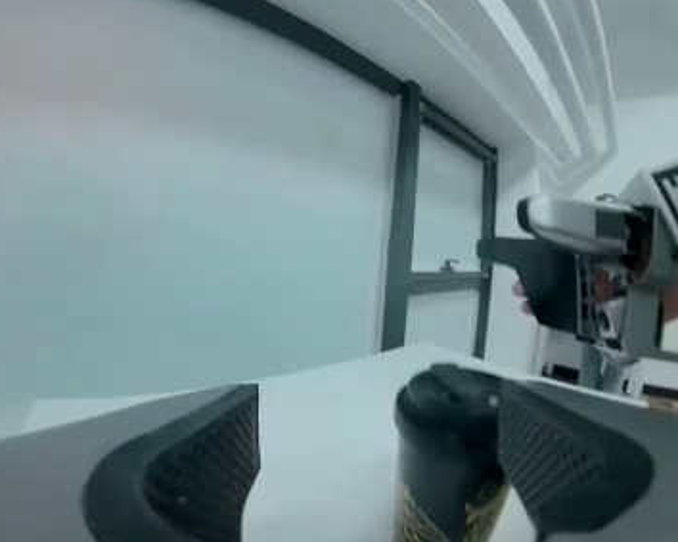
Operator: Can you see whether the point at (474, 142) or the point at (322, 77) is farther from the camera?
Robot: point at (474, 142)
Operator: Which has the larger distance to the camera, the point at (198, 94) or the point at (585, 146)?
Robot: point at (585, 146)
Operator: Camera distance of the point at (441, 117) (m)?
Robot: 1.26
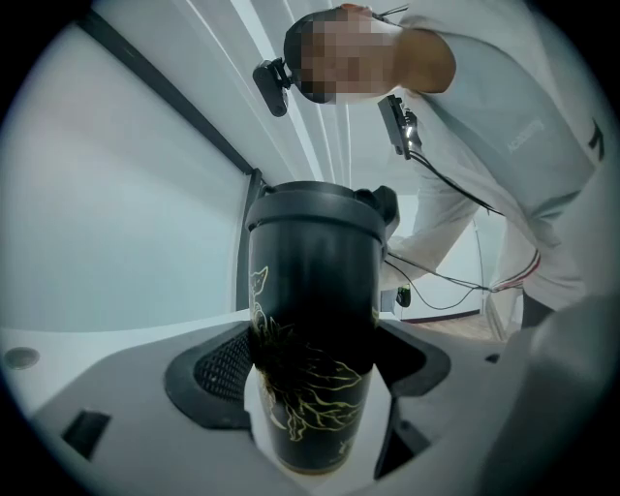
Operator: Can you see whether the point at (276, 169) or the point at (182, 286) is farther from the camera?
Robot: point at (276, 169)
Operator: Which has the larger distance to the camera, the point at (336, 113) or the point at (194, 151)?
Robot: point at (336, 113)
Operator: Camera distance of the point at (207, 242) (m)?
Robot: 0.77
